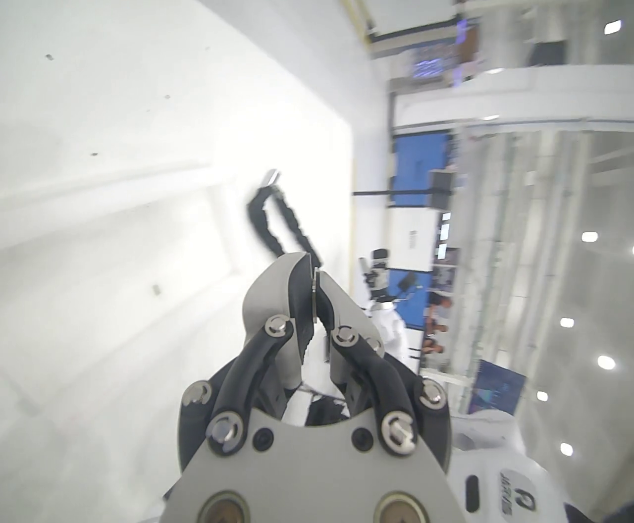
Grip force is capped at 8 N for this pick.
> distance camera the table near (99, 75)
185 millimetres
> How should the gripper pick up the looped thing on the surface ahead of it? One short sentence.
Close gently on one strand and lift slowly so it doesn't slip or snag.
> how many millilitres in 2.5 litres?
2500 mL
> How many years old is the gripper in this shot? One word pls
Unknown
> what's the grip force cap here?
8 N
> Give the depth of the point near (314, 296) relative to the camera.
124 millimetres
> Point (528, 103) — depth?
2679 millimetres
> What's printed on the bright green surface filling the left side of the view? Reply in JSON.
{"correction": "the surface on the left is white, not green", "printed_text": null}
